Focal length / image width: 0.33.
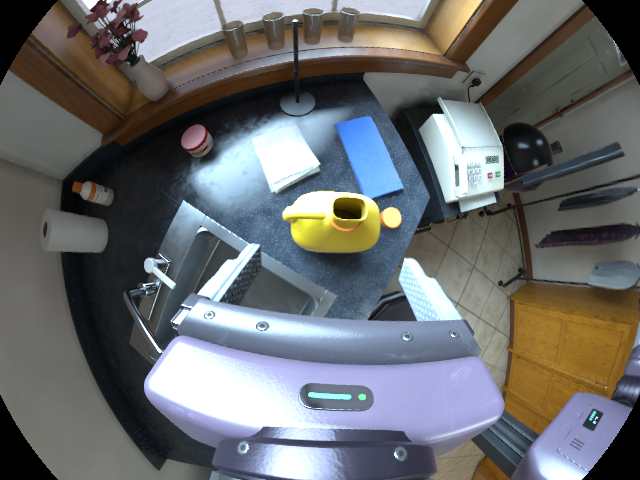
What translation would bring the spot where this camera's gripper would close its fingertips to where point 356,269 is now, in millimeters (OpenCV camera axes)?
(75, 50, 325)

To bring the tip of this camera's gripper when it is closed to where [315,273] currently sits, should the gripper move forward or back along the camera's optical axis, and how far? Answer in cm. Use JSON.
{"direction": "forward", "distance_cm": 31.9}

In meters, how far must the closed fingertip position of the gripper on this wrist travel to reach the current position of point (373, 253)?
0.350

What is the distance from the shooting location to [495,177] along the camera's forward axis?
2.034 ft

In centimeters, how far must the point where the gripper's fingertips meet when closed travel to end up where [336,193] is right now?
18.3

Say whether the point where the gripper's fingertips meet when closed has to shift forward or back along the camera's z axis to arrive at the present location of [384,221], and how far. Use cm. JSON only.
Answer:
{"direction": "forward", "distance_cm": 31.2}

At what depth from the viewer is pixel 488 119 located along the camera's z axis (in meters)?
0.566

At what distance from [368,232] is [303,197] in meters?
0.113

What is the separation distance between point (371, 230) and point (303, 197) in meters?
0.115

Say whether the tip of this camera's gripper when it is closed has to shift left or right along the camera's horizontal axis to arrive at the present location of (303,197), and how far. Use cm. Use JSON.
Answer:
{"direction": "left", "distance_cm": 3.5}

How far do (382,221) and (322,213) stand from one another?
260mm

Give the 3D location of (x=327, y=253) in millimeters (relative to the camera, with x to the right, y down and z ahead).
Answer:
(17, 31, 486)

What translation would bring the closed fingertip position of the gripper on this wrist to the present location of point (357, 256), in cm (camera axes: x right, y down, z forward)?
(7.7, 2.0, 32.7)

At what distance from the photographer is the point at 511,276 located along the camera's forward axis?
1489 millimetres

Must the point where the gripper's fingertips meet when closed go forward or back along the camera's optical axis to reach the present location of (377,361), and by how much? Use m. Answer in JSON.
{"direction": "back", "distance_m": 0.106}

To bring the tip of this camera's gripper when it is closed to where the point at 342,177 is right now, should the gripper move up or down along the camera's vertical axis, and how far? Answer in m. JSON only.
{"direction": "up", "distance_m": 0.168}

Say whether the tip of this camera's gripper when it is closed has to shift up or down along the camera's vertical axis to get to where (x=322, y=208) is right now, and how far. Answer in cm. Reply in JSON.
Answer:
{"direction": "up", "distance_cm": 5.8}

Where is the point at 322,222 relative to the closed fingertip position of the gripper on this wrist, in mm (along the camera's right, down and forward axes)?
(-6, -41, 115)

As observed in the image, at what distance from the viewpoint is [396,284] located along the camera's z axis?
1.406m

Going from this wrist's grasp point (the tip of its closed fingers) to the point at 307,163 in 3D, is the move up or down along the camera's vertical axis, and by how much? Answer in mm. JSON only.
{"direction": "up", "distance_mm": 194}
